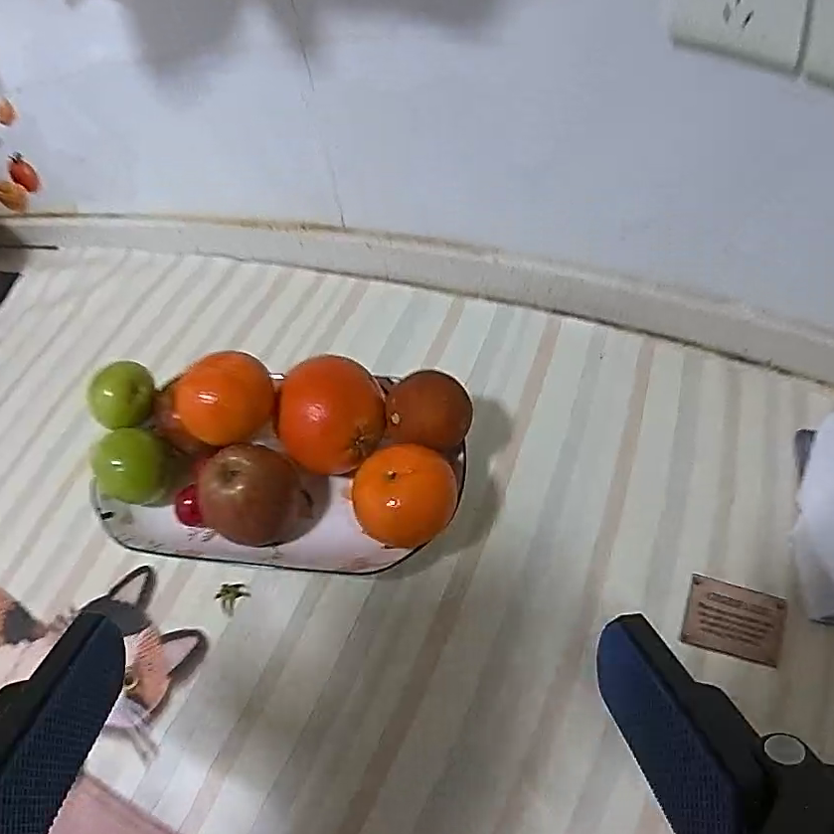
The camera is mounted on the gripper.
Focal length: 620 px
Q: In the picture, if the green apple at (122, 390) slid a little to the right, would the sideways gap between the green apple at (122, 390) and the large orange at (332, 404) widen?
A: No
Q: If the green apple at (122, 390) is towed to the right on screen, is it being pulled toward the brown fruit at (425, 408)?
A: Yes
